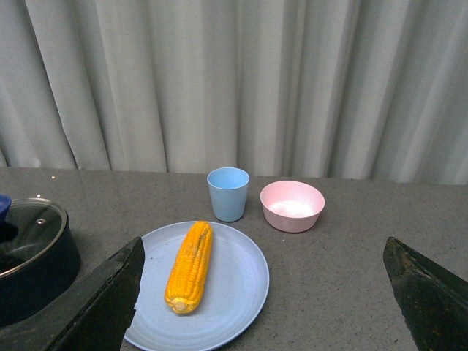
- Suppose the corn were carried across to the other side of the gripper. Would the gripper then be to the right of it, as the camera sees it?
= no
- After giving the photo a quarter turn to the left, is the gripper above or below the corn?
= above
